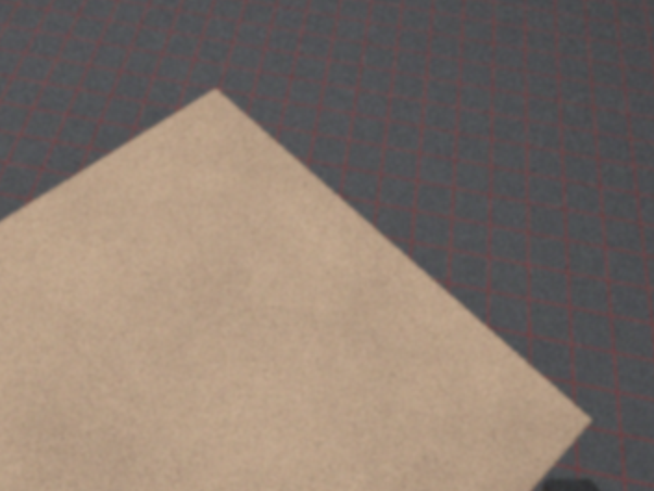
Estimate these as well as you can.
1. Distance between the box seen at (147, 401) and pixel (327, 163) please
15.5 cm
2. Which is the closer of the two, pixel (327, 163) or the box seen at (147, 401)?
the box seen at (147, 401)
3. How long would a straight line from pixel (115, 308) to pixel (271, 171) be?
8.2 cm
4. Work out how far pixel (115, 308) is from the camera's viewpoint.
21.7 cm
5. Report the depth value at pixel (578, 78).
37.2 cm
